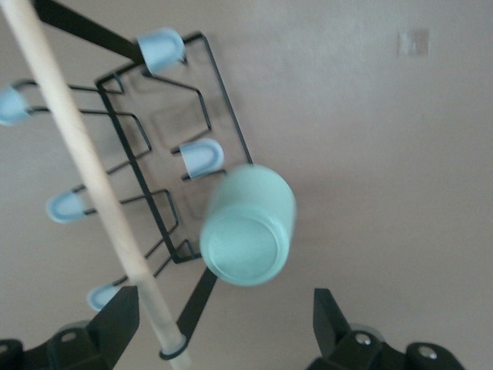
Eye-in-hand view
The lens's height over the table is three hundred twenty-five millimetres.
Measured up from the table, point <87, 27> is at one hundred thirty millimetres.
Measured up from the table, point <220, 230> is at one hundred sixty millimetres.
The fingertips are one hundred eighty millimetres off the table.
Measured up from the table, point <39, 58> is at one hundred seventy-two millimetres.
